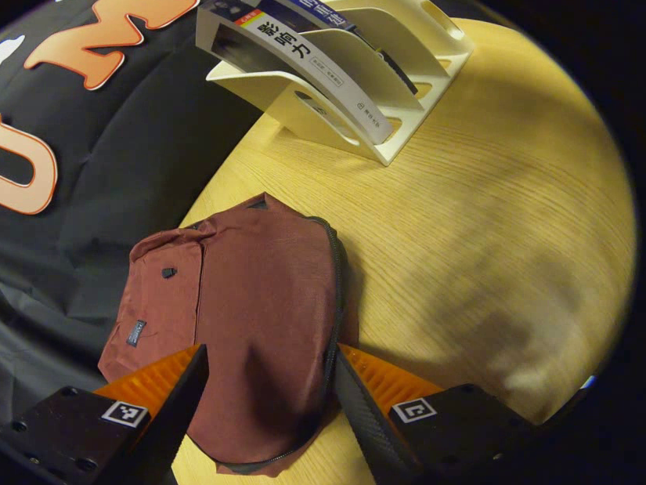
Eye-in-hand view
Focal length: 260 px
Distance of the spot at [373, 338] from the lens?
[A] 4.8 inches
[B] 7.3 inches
B
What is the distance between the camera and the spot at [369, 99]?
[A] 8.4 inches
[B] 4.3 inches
A
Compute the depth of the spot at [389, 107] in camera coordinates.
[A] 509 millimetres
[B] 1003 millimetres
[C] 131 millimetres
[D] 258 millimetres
D
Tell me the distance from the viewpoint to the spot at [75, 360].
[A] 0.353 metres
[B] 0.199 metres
A
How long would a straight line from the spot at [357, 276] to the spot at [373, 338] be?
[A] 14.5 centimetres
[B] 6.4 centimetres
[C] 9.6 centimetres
B
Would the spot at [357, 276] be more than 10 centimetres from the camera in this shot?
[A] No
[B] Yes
B
